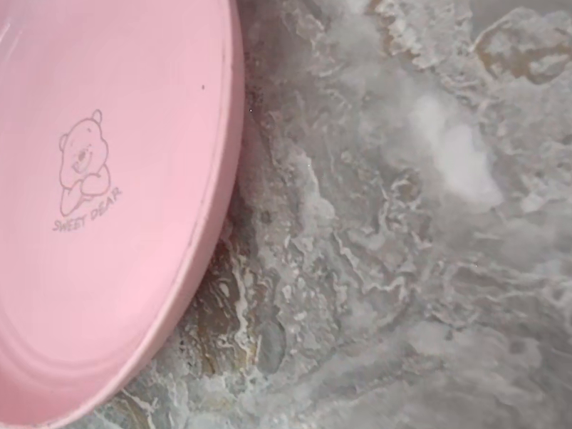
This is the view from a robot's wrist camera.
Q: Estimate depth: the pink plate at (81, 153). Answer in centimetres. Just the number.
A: 20.3
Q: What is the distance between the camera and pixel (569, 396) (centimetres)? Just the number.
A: 10.1
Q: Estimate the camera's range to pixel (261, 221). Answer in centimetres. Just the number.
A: 15.3
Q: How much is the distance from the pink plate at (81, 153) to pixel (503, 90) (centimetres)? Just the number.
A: 16.0
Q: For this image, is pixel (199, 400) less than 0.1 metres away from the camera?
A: nope
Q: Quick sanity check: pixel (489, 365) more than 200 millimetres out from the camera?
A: nope
